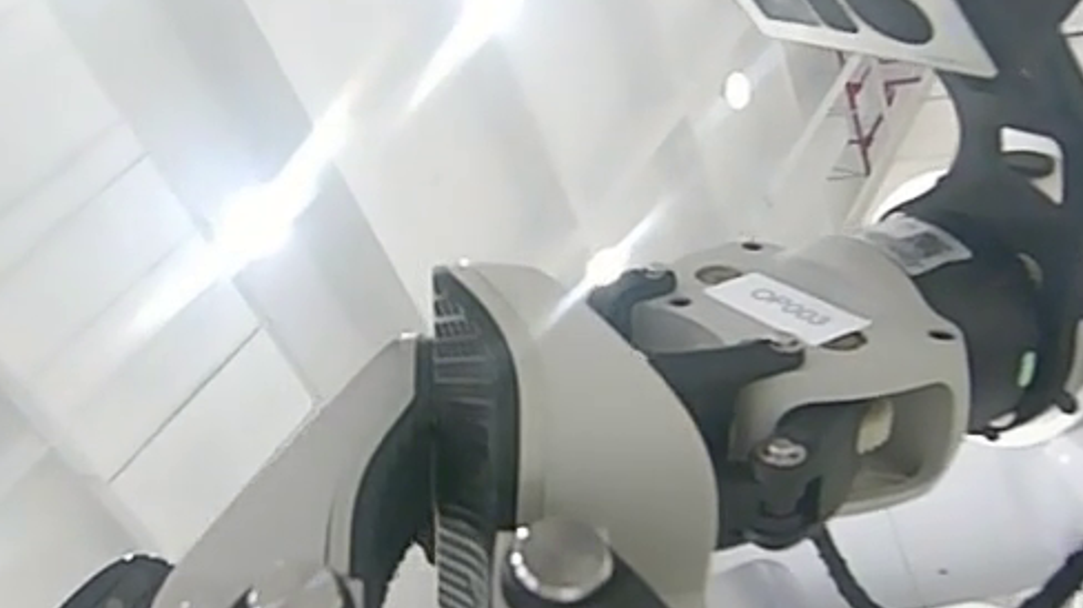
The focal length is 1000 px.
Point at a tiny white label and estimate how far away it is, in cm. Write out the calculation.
Location: (764, 300)
Endpoints: (722, 282), (842, 335)
Span in pixels = sqrt((842 - 722)**2 + (335 - 282)**2) = 131 px
Physical span ~ 3.2 cm
Depth = focal length * physical span / span in pixels = 1000 * 3.2 / 131 = 24.4 cm
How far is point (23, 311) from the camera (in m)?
4.673
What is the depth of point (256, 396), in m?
5.368
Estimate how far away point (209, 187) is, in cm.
525.1
